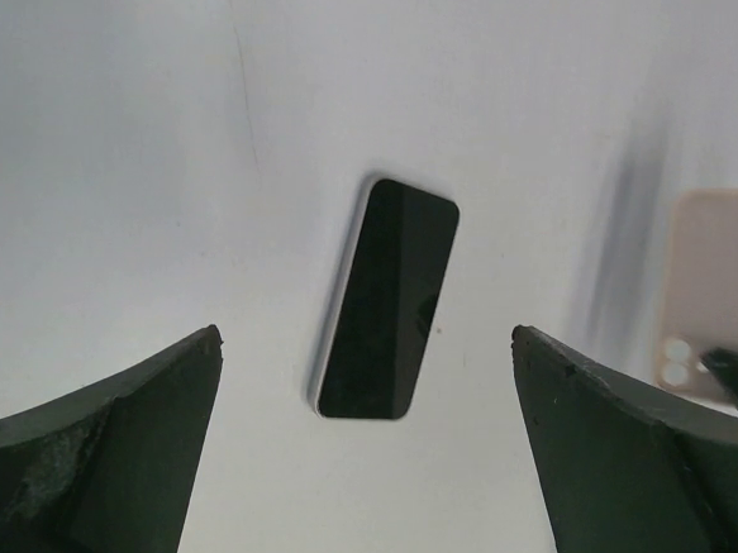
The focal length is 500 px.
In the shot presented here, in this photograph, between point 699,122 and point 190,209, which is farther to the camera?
point 699,122

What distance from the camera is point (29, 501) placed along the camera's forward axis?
0.222ft

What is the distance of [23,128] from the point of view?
0.204 metres

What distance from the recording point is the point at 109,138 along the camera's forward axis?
0.719 feet

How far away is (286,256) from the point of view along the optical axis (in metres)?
0.272

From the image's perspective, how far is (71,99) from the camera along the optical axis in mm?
210

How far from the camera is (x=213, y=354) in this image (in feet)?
0.472

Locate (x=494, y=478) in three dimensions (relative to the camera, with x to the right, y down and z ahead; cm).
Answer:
(10.2, 16.4, 39.6)

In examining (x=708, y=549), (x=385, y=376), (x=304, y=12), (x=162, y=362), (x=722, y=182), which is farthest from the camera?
(x=722, y=182)

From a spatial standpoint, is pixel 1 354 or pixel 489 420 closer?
pixel 1 354

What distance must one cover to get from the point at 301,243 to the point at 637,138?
1.001 feet

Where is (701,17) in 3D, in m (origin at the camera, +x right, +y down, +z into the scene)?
(0.286, -0.223, 0.421)

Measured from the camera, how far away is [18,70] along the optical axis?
19.9cm

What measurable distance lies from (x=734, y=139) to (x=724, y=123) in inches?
1.13

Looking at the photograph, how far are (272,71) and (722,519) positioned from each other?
249 millimetres

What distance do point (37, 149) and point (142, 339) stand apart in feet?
0.314

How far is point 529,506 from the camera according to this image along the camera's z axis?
0.429 metres

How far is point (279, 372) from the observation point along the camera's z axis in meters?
0.283

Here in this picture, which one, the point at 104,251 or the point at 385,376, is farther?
the point at 385,376

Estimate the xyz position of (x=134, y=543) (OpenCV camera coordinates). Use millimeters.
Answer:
(-46, 53, 96)

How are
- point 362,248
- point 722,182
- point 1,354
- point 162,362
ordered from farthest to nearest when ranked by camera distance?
point 722,182 > point 362,248 > point 1,354 > point 162,362

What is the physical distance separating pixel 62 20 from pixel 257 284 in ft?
0.468

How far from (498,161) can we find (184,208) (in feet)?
0.673
